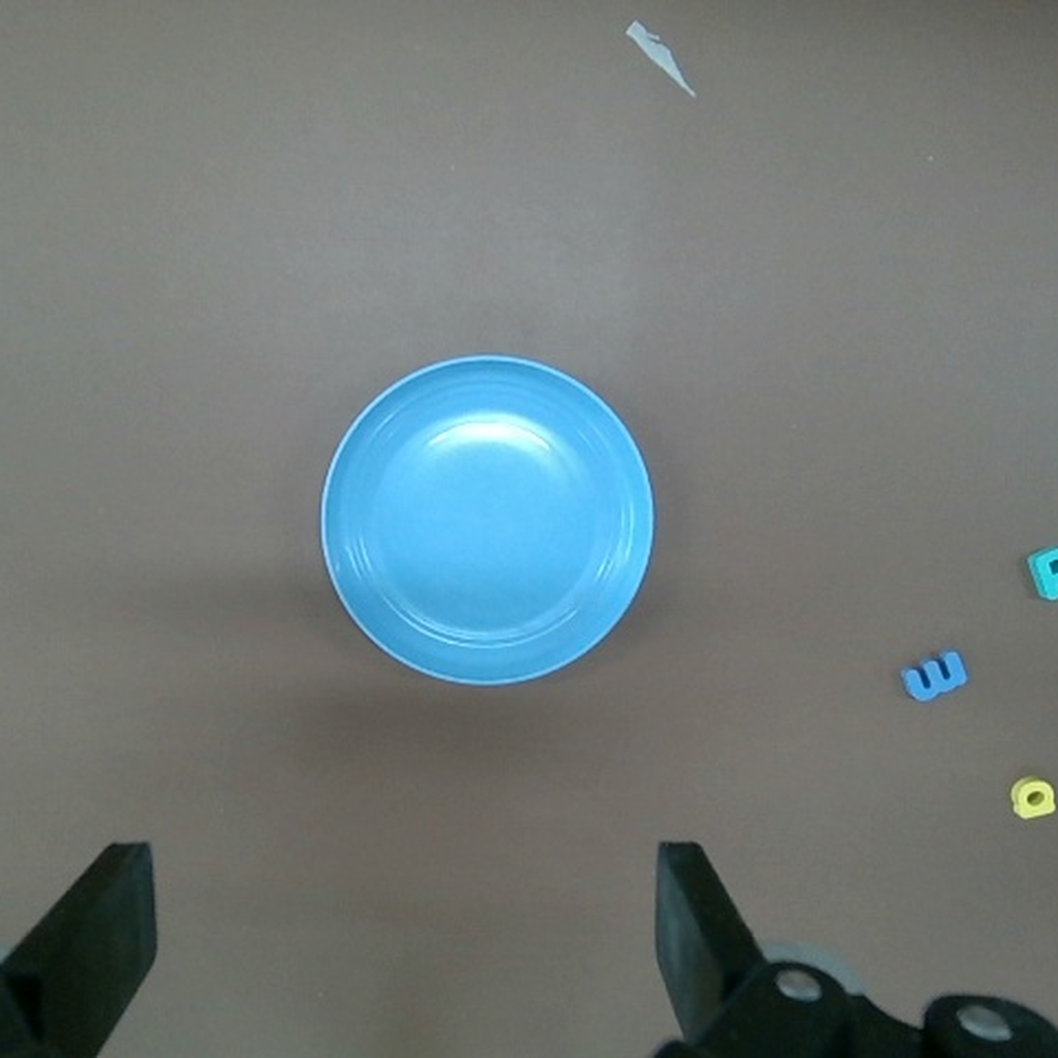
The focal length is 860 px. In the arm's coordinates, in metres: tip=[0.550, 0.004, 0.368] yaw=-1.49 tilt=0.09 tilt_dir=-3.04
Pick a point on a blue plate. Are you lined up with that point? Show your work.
Blue plate: pixel (486, 501)
Spot straight below the gripper: (443, 536)
Offset right in the picture ≈ 0.026 m
Offset up in the picture ≈ 0.021 m
Picture right, in the arm's axes = (cos(yaw), sin(yaw)) = (cos(-1.49), sin(-1.49)) = (0.081, -0.997)
Picture up, in the arm's axes = (-sin(yaw), cos(yaw)) = (0.997, 0.081)
Move = offset right · picture right + offset up · picture up = 0.026 · (0.081, -0.997) + 0.021 · (0.997, 0.081) = (0.023, -0.024) m
Target = tip + move = (0.550, 0.004) + (0.023, -0.024) = (0.573, -0.020) m
Distance to move = √(0.023² + (-0.024)²) = 0.033 m
Lined up (within 0.02 m)? 0.033 ≥ 0.02, so no
